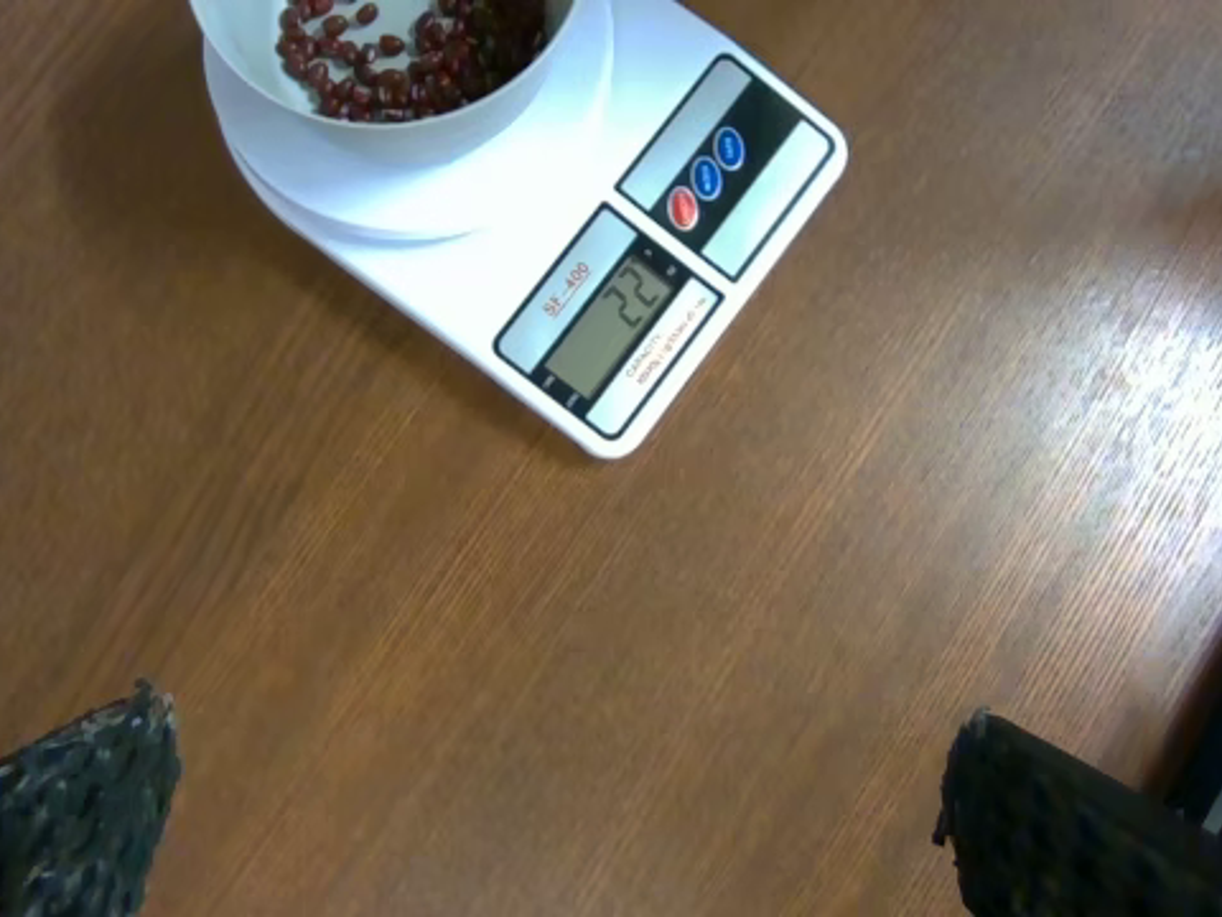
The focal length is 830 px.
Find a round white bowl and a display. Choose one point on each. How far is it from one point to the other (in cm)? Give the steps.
Round white bowl: at (439, 138), depth ≈ 25.1 cm
Display: at (637, 291), depth ≈ 29.6 cm
Difference in the image plane ≈ 7.4 cm
Depth difference = 29.6 - 25.1 = 4.5 cm
Total distance = sqrt(difference in the image plane^2 + depth difference^2) = sqrt(7.4^2 + 4.5^2) = 8.7 cm
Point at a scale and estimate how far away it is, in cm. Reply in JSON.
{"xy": [576, 250], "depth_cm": 29.5}
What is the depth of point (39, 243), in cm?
31.8
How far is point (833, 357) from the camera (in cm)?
31.2
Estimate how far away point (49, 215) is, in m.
0.320
